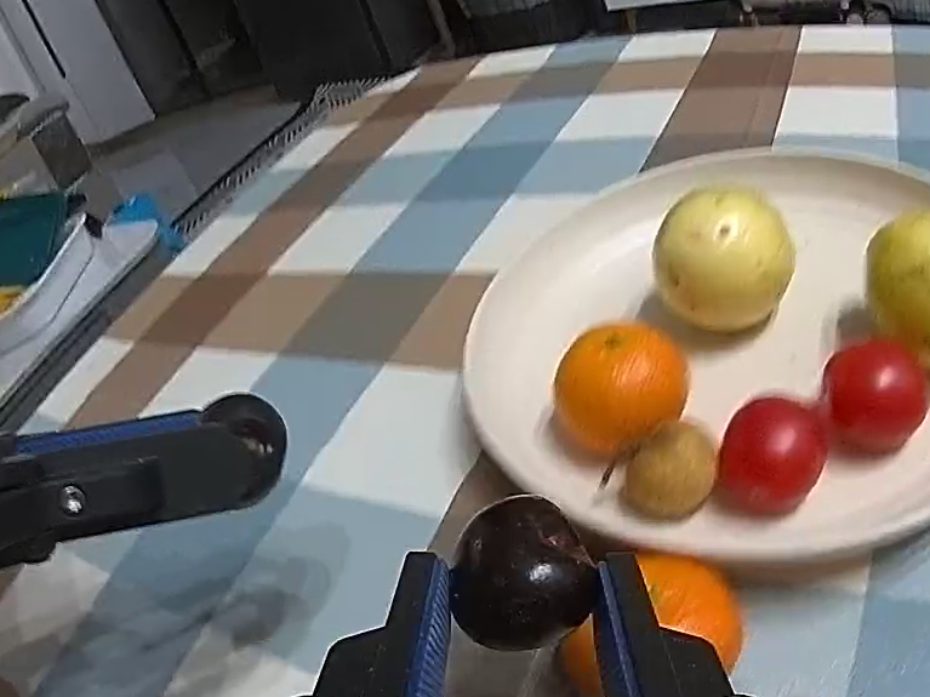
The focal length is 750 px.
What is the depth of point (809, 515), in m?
0.193
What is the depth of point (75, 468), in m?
0.125
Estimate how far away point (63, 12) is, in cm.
272.3
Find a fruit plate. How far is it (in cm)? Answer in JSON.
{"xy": [587, 270], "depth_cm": 29.6}
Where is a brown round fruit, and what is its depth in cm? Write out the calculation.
Pixel: (674, 467)
Endpoints: (637, 448), (708, 495)
Span in the image = sqrt((708 - 637)**2 + (495 - 448)**2) = 85 px
Actual span ~ 2.3 cm
Distance = focal length * actual span / span in the image = 750 * 2.3 / 85 = 20.3 cm
